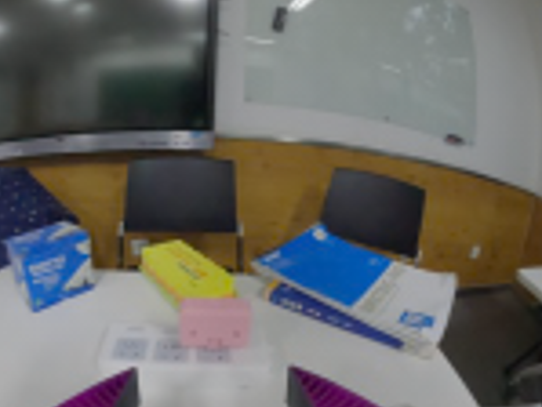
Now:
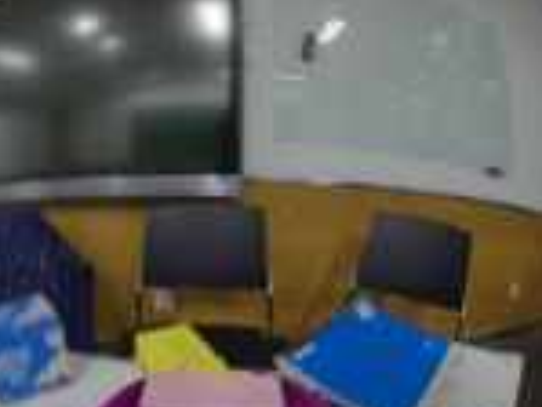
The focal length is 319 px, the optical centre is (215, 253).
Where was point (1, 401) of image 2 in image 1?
[35, 308]
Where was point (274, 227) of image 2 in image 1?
[243, 178]
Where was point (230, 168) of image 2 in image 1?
[204, 125]
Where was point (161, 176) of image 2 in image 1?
[140, 132]
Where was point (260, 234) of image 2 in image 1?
[230, 183]
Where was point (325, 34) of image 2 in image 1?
[297, 3]
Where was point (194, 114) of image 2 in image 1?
[172, 76]
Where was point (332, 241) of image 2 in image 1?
[296, 193]
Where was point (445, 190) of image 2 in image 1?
[404, 152]
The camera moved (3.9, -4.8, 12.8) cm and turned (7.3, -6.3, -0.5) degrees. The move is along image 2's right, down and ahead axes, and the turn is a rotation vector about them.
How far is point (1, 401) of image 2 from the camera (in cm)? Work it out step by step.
Same point in image 1: (35, 308)
Lens distortion: too large to triangulate
Depth: about 27.5 cm
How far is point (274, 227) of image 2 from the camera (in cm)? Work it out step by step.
Same point in image 1: (243, 178)
Lens distortion: small
Without the rotation = (243, 178) rotated by (-7.3, 6.3, 0.5) degrees = (278, 219)
Parallax in y = 219 - 227 = -8 px, too small to triangulate
Depth: about 134.3 cm
